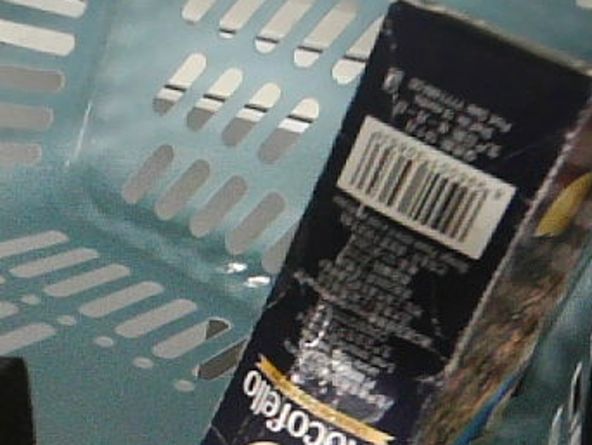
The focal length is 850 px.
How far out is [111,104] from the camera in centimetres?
36.7

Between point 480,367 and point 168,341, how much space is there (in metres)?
0.145

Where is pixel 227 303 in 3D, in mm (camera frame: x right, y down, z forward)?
(-27, 32, 336)

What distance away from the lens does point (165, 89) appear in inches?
14.08

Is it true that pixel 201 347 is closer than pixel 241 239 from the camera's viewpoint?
Yes

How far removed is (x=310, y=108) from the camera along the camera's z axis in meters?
0.334

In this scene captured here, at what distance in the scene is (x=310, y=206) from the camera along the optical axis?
0.549 ft

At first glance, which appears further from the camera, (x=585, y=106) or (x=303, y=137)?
(x=303, y=137)

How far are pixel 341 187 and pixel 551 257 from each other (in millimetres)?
54

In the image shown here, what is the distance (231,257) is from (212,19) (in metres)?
0.097

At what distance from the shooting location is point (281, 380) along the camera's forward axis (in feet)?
0.560

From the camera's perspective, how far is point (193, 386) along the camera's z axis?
275 millimetres

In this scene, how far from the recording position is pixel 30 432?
0.114m

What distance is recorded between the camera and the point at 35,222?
0.353 metres

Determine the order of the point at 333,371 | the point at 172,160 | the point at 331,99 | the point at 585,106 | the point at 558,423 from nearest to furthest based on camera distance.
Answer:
the point at 585,106 → the point at 333,371 → the point at 558,423 → the point at 331,99 → the point at 172,160

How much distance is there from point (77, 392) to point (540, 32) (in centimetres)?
19.0

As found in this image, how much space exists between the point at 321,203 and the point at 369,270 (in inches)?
0.64

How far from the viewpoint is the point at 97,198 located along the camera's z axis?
0.369 metres

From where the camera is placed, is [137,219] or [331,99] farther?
[137,219]

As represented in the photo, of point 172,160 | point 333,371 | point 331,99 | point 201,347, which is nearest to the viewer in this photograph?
point 333,371

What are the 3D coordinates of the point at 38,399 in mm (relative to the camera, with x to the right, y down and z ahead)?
(-75, 51, 251)

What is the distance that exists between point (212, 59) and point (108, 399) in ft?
0.496

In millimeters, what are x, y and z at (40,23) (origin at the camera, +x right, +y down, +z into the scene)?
(-100, -78, 334)
